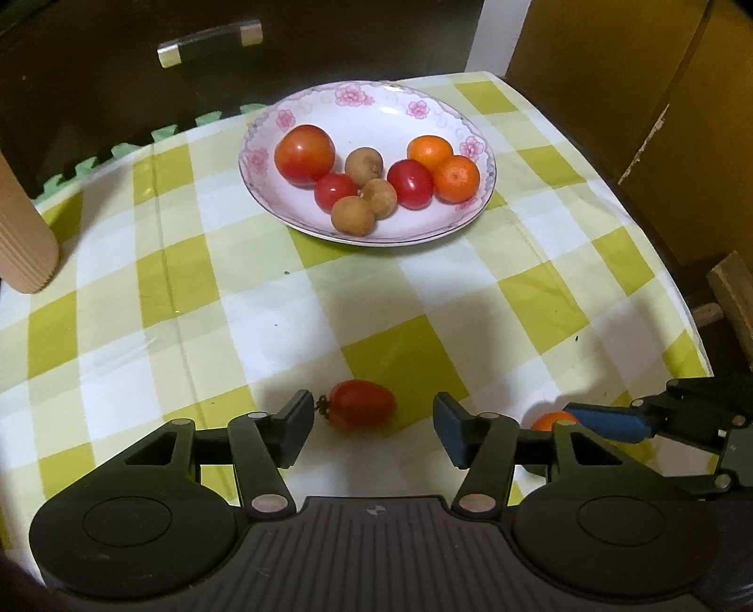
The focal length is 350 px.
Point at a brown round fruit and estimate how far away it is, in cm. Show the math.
Pixel: (351, 213)
Opposite edges: (331, 210), (375, 221)
Size in pixels = sqrt((375 - 331)^2 + (221 - 210)^2) = 45 px
Actual size ≈ 2.7 cm
Depth = focal length * actual size / size in pixels = 350 * 2.7 / 45 = 21.0 cm
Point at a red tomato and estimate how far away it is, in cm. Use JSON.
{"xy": [304, 156], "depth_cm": 20.6}
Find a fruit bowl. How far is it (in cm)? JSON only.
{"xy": [359, 113], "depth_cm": 26.9}
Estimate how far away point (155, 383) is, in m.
0.173
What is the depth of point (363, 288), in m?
0.216
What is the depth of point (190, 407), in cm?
17.1
